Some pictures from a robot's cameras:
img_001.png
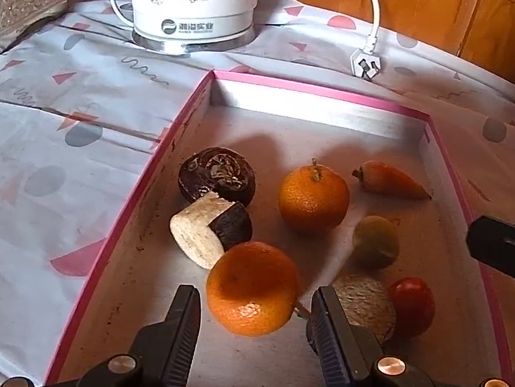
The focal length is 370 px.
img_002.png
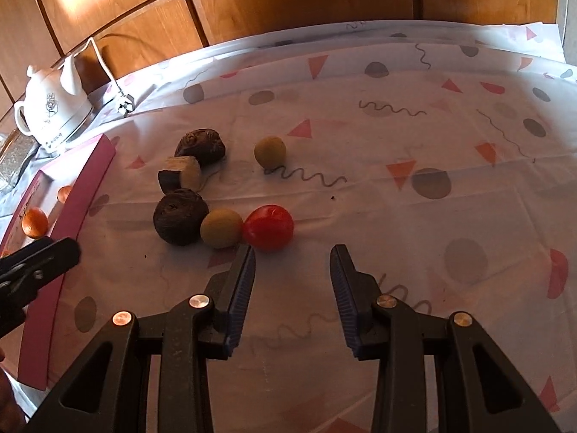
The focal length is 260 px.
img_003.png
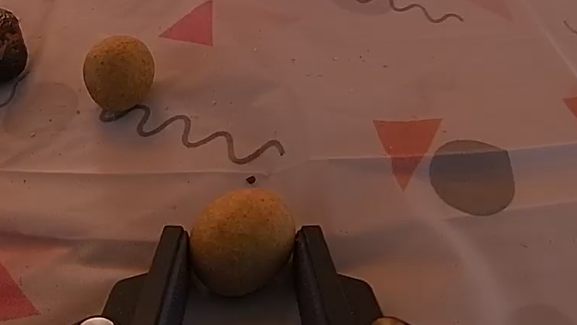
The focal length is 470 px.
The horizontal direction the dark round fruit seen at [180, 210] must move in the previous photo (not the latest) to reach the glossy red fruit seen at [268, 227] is right.
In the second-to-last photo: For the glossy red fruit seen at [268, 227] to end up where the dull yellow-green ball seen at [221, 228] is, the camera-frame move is 1.2 inches left, 0.1 inches down and 0.4 inches forward.
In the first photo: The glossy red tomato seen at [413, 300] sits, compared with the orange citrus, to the right in the photo.
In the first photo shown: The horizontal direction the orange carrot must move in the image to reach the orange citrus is left.
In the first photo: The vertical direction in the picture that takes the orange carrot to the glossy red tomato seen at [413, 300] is down.
